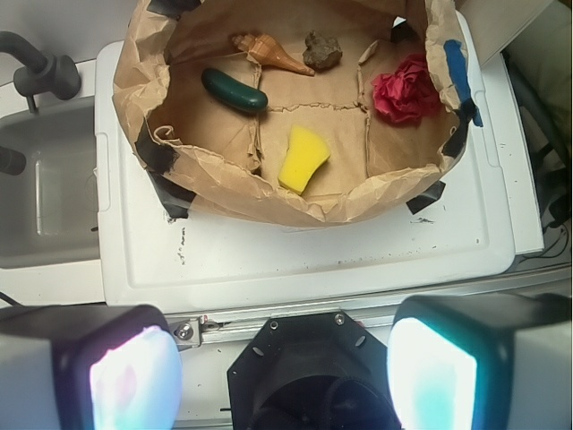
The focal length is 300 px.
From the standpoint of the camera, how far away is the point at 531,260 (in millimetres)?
284

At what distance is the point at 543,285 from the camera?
11.09 inches

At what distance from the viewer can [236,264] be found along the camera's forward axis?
286 mm

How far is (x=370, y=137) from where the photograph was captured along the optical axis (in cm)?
28.4

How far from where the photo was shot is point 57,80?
0.301 metres

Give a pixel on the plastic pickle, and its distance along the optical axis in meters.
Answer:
(234,90), 0.273 meters

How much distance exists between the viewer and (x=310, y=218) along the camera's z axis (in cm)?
16.5

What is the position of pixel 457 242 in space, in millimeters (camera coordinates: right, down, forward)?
(181, 22, 280)

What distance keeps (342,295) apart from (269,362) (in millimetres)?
90

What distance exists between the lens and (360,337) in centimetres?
25.8

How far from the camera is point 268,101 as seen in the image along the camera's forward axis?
11.58 inches

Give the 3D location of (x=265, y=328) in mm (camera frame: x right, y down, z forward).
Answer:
(-6, 99, 268)

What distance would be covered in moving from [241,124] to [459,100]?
0.189 m

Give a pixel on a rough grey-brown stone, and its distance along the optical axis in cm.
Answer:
(321, 53), 27.5 cm

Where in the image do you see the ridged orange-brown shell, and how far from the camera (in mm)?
(266,53), 281 mm

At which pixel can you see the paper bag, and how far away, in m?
[269,202], 0.167 m

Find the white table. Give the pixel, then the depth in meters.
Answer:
[295,261], 0.283 meters

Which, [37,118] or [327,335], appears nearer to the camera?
[327,335]

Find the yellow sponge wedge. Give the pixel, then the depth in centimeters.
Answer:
(303, 159), 26.0 centimeters

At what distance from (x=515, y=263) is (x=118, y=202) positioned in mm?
408

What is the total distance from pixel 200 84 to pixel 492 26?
0.299 meters
